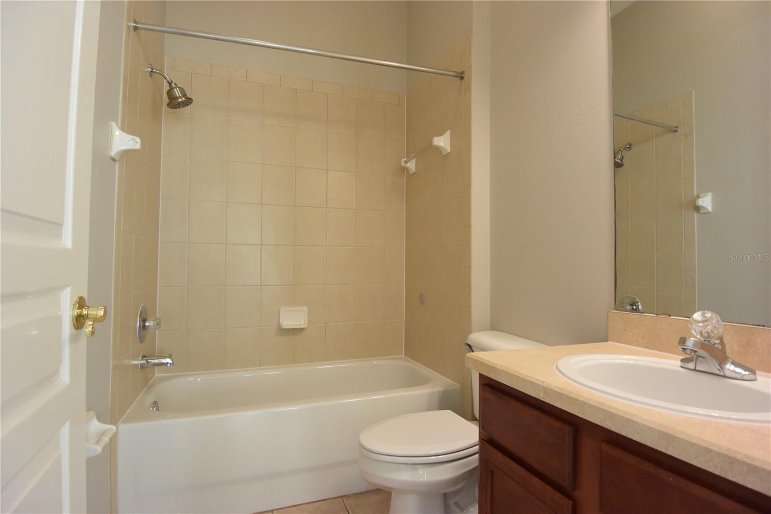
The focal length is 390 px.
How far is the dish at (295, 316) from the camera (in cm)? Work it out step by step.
Edge pixels: (279, 318), (307, 318)
Actual size: about 17.8 cm
Apparent size = 307 - 279 = 28 px
Distance from the camera = focal length * actual size / apparent size = 390 * 17.8 / 28 = 247.9 cm
